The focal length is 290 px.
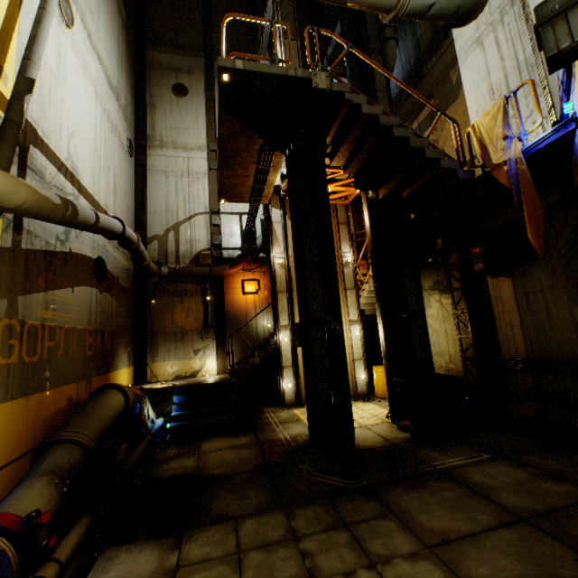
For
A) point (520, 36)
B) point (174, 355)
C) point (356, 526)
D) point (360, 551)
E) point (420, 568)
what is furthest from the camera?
point (174, 355)

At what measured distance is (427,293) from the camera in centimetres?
1138

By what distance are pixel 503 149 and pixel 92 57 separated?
12204 mm

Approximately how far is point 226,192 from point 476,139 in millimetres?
7904

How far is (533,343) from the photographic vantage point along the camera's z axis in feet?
25.0

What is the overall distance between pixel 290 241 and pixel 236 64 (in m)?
6.94

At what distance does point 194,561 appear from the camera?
364 cm

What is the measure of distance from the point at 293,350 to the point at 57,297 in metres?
7.70

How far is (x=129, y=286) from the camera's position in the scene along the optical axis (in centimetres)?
1220

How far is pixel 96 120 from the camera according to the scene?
9391mm

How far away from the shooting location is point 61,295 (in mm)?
6895

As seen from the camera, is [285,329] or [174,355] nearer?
[285,329]

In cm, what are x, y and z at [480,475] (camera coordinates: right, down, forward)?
(339, 329, 510)

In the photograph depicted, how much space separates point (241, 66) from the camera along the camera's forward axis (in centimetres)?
597

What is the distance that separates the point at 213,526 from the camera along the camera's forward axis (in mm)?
4281

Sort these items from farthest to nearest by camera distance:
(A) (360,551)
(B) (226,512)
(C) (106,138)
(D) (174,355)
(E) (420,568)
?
(D) (174,355) > (C) (106,138) > (B) (226,512) > (A) (360,551) > (E) (420,568)

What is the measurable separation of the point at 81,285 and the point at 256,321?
7552 mm

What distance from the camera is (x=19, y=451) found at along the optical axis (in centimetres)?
525

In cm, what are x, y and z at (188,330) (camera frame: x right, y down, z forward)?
(-461, 192, 1323)

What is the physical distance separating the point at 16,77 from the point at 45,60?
2.23m

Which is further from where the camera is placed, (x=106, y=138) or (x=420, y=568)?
(x=106, y=138)

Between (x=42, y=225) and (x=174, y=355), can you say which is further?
(x=174, y=355)

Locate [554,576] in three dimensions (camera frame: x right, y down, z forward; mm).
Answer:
(2777, 3003, 3018)
